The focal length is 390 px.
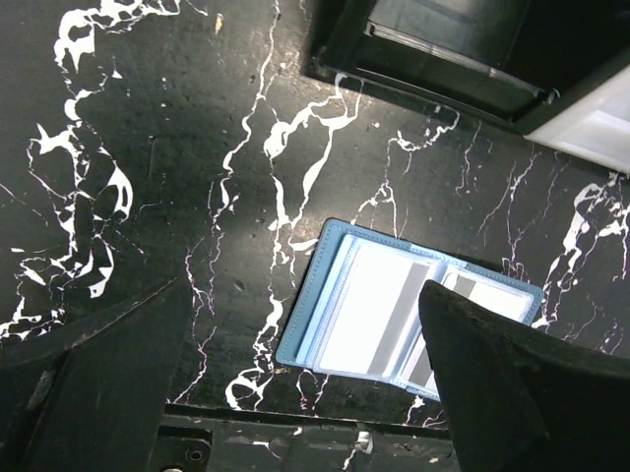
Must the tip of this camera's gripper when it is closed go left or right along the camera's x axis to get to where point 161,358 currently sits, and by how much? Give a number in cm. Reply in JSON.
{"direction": "left", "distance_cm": 4.4}

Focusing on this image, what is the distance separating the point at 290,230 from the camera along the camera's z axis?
0.231 m

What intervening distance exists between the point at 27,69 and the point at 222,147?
0.097m

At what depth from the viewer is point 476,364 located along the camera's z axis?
97 mm

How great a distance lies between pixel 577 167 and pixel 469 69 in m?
0.137

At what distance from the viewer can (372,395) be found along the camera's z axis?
285mm

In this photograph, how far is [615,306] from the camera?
0.301 meters

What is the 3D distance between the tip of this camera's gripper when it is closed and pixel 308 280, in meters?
0.092

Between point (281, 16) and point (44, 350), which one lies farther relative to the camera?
point (281, 16)

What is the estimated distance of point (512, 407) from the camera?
80 mm

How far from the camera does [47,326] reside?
22.3cm

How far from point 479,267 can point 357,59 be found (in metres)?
0.158

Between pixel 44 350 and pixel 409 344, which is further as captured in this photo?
pixel 409 344

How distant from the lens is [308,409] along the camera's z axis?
0.913 ft

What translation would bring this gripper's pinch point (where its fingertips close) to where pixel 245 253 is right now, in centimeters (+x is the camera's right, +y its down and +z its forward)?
(-3.5, -1.0, 8.1)

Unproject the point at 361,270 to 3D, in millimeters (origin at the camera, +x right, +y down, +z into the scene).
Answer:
(33, 20, 235)

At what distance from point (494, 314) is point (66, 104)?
209 millimetres

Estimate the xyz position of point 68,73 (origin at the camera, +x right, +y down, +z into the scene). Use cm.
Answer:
(-11.6, -8.0, 18.4)

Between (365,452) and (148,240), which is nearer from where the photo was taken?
(148,240)

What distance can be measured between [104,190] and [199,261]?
63mm

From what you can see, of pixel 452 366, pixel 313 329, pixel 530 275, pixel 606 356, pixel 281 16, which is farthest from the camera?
pixel 530 275

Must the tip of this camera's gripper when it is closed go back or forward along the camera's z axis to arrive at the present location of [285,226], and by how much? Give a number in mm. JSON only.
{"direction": "forward", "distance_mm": 81}

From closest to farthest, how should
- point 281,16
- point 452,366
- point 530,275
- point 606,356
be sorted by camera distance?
point 606,356 → point 452,366 → point 281,16 → point 530,275

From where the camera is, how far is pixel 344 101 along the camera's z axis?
0.696 ft

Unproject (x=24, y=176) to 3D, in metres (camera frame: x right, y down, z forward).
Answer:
(-0.145, -0.032, 0.195)

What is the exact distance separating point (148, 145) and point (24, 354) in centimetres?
14.8

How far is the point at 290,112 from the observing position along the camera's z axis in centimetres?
20.9
